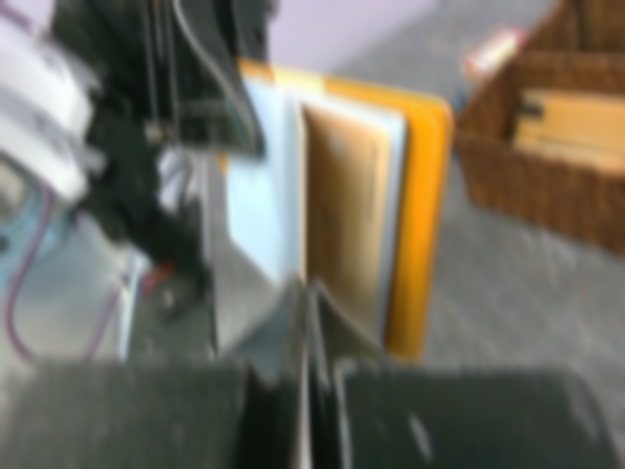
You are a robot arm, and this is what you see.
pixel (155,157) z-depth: 37.4 cm
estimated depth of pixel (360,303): 15.3 cm
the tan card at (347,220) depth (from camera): 15.0 cm
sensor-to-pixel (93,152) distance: 41.6 cm
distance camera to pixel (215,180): 62.6 cm
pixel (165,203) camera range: 65.2 cm
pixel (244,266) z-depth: 46.7 cm
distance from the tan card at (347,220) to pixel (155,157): 27.7 cm
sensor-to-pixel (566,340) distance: 26.5 cm
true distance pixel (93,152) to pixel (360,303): 36.8 cm
